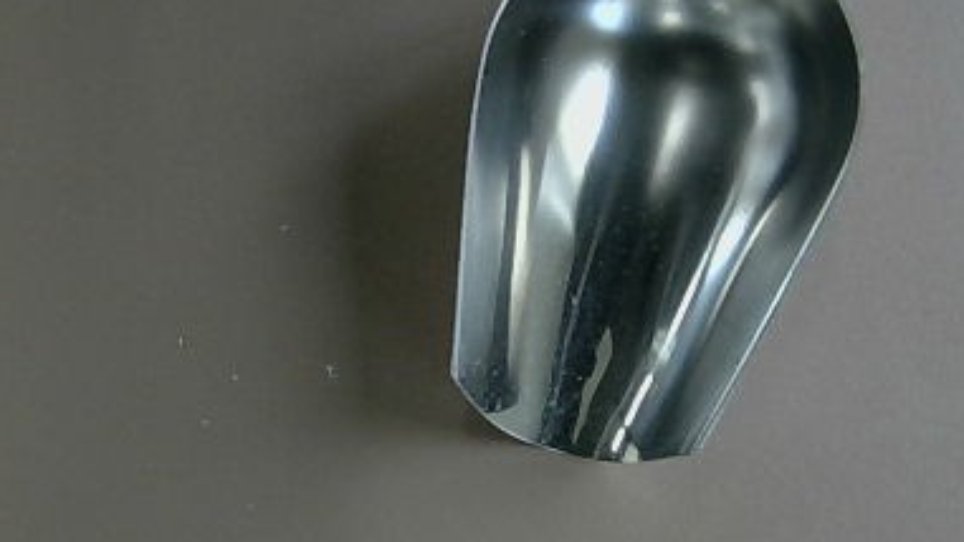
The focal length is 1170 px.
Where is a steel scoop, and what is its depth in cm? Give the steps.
Position in the image: (666, 105)
Opposite edges: (487, 42), (857, 99)
Size in the image = √((857 - 487)² + (99 - 42)²) = 374 px
True size ≈ 9.6 cm
Distance = focal length · true size / size in the image = 1170 · 9.6 / 374 = 30.0 cm
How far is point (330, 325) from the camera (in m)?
0.337
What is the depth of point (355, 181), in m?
0.339
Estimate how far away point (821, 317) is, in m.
0.337
